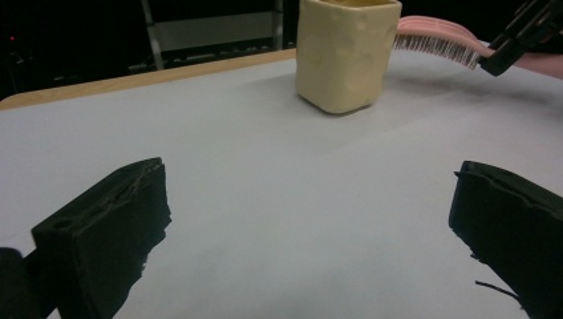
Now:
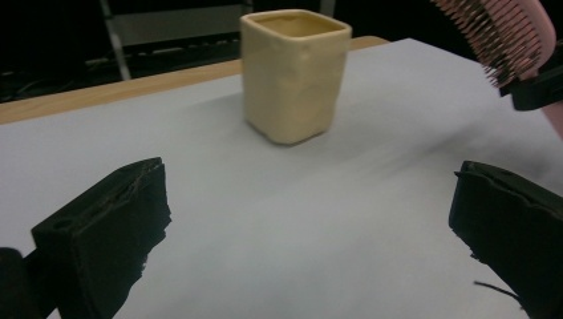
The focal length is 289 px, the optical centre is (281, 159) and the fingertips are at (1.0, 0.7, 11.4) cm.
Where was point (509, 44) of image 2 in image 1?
out of view
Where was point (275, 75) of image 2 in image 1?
[333, 44]
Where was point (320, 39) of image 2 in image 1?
[375, 10]
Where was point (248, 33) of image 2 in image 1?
[309, 9]
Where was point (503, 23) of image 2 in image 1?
out of view
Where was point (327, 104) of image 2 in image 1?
[376, 75]
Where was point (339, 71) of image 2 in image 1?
[389, 44]
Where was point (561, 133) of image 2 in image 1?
out of view
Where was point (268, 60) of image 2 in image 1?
[327, 30]
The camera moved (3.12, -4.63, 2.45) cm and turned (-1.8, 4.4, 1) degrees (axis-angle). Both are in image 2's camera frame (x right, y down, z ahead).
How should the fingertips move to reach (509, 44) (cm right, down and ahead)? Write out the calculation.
Same point in image 1: out of view, so can't triangulate
Estimated depth ≈ 19.2 cm
Right of the camera ≈ 15.3 cm
Down from the camera ≈ -7.7 cm
Offset = (right, down, depth) - fingertips = (15.3, -7.7, 19.2) - (1.0, 0.7, 11.4) = (14.3, -8.4, 7.8) cm
Is that point where the fingertips would close? no
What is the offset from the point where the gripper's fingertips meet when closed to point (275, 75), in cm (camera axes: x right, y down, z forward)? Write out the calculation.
Same point in image 1: (333, 44)
Lens distortion: small
With the camera's turn undone = (333, 44) rotated by (1.8, -4.4, -1) degrees = (309, 34)
Parallax in y = 34 - 75 = -41 px
Pixels from centre = 34 - 159 = -125 px
Depth = (focal length · move down - pixels from centre · move ahead) / parallax = (289 · (-4.63) - (-125) · 2.45) / (-41) = (-1338.07 - (-306.25)) / (-41) = -1031.82 / (-41) = 25.2 cm
Right of the camera = (x - centre x) · depth / focal length = (275 - 281) · 25.2 / 289 = -0.5 cm
Down from the camera = (y - centre y) · depth / focal length = (75 - 159) · 25.2 / 289 = -7.3 cm
Offset = (right, down, depth) - fingertips = (-0.5, -7.3, 25.2) - (1.0, 0.7, 11.4) = (-1.5, -8.0, 13.8) cm
Is that point where the fingertips would close? no
